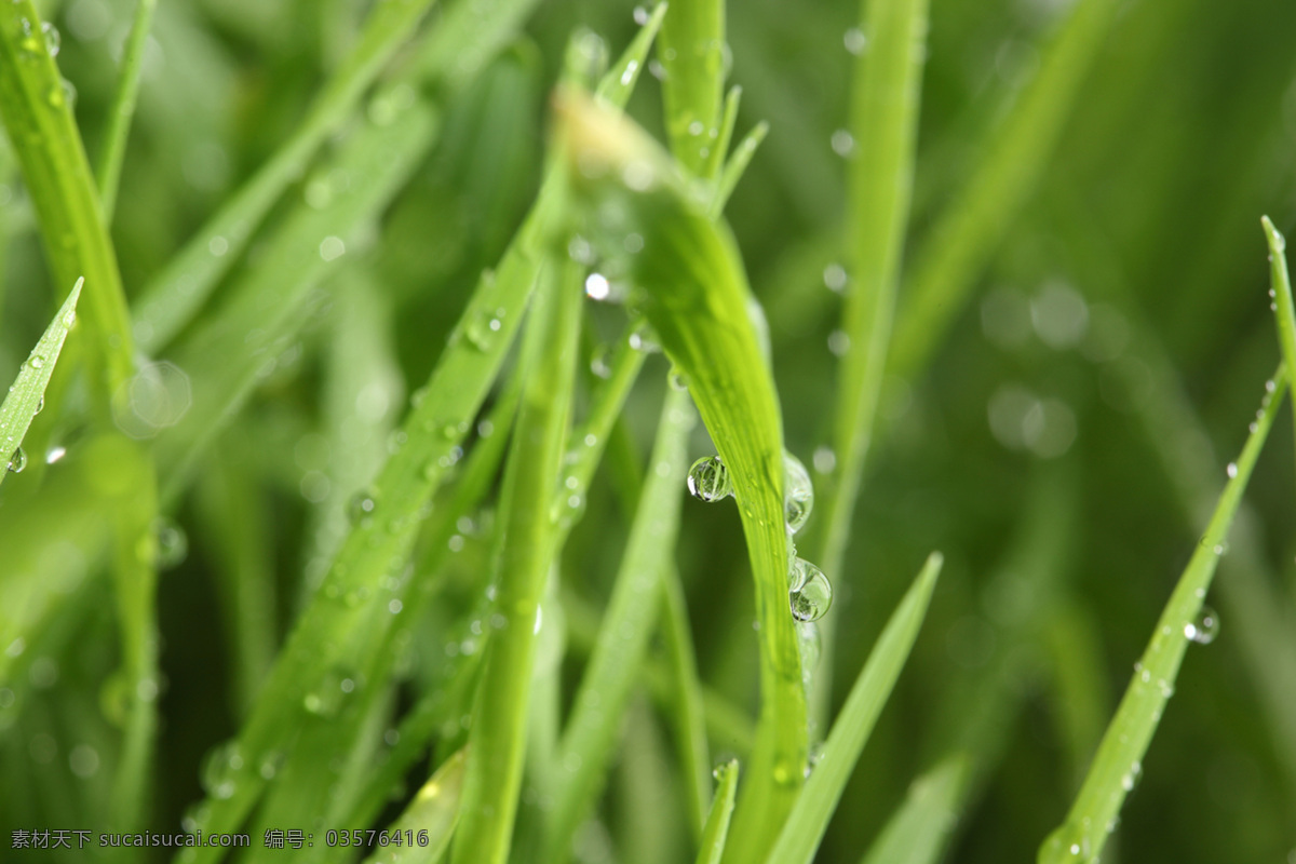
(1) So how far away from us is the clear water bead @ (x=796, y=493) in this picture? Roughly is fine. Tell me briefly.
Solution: 56 mm.
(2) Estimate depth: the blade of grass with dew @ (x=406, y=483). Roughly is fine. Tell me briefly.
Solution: 56 mm, roughly.
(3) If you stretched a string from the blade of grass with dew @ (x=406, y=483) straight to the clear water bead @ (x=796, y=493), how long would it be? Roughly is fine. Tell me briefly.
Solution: roughly 16 mm
